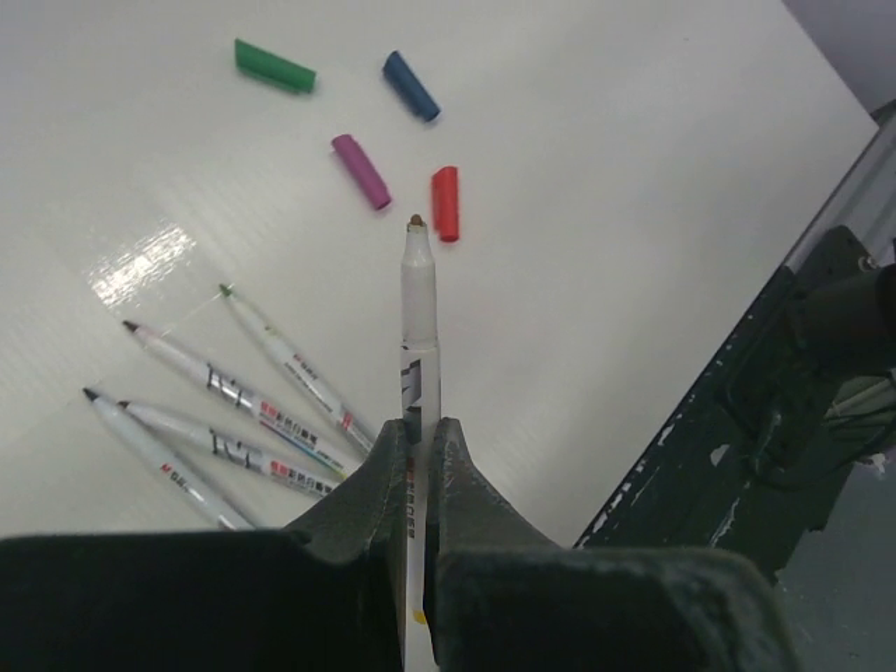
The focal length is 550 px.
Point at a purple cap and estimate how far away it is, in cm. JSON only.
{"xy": [346, 147], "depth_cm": 28.2}
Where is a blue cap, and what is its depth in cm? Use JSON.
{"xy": [399, 76], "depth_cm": 30.4}
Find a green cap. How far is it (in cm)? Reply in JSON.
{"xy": [256, 62], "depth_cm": 27.4}
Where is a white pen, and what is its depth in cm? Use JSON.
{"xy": [132, 433], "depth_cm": 22.4}
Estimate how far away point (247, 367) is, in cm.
24.8
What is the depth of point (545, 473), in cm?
29.0
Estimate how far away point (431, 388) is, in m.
0.136
